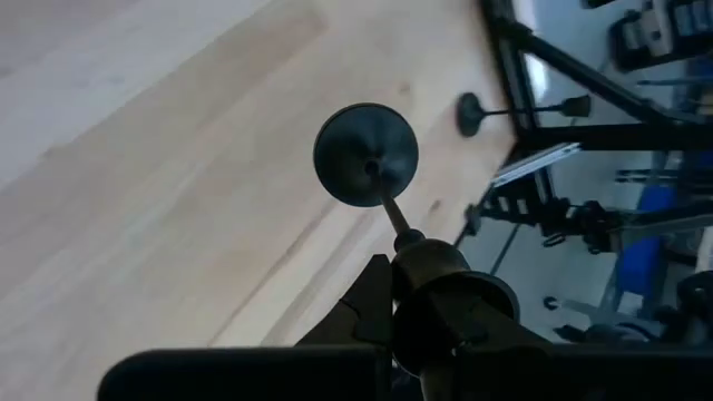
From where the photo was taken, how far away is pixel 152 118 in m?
0.270

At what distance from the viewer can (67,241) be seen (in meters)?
0.244

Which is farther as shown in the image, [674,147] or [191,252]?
[674,147]

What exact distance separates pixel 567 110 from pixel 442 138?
163 mm

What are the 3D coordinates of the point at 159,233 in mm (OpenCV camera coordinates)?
(-158, 23, 283)

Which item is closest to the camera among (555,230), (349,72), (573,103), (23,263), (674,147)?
(23,263)

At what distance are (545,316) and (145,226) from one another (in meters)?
3.884

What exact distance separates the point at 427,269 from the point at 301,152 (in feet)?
0.959

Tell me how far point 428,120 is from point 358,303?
18.00 inches

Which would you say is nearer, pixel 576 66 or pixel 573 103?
pixel 573 103

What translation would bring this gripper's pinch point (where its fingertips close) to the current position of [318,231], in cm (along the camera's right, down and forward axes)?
(-5.5, 1.0, 28.2)

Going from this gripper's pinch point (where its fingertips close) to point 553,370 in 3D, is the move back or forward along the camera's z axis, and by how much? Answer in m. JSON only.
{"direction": "back", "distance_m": 0.074}

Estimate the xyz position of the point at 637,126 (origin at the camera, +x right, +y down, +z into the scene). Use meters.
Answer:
(0.432, -0.121, 0.553)

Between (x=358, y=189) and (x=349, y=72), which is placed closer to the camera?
(x=358, y=189)

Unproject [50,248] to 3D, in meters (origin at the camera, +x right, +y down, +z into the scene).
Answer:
(-0.206, 0.030, 0.238)

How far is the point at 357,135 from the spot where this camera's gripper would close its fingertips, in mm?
79

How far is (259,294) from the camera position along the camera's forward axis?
0.352m

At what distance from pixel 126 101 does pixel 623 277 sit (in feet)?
14.891

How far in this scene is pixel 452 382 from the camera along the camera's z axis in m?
0.062

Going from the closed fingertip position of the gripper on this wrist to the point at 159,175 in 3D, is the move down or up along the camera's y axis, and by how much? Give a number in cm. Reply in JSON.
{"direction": "up", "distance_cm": 4.2}

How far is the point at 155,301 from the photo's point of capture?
0.288 meters

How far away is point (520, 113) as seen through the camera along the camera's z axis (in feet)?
2.192

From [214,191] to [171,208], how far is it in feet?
0.123

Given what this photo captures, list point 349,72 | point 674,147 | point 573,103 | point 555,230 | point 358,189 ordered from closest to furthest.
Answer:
point 358,189, point 349,72, point 573,103, point 674,147, point 555,230

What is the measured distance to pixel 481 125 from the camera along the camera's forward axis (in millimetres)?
596

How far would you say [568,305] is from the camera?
3.610 meters

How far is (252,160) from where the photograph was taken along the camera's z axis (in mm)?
330
